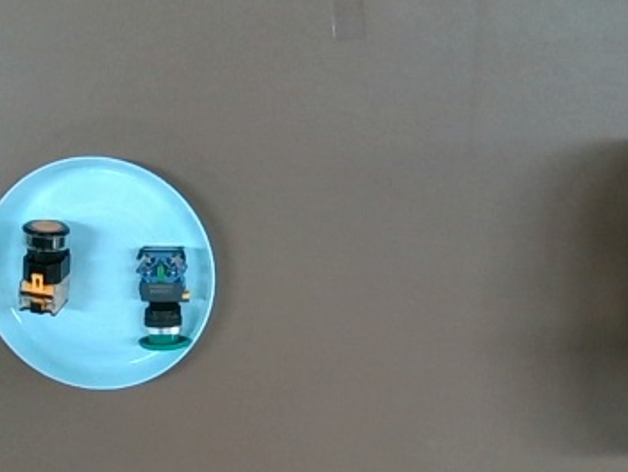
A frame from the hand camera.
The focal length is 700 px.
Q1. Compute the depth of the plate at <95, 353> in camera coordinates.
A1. About 0.546 m

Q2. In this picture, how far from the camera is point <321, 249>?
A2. About 0.547 m

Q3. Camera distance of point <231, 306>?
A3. About 0.550 m

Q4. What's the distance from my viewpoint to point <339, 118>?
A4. About 0.532 m

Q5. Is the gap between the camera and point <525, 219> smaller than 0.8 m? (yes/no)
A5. Yes

